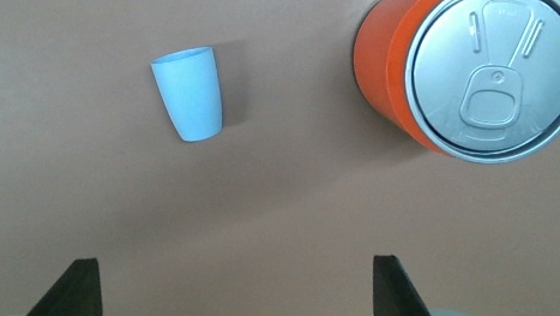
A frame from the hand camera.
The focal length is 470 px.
Does moving the grey lid to the image centre require decreasing its x-coordinate?
a. no
b. yes
Answer:
b
Which direction, right or left, do you sweep the grey lid to get it closer to the gripper, as the camera sees it?
a. left
b. right
Answer:
a
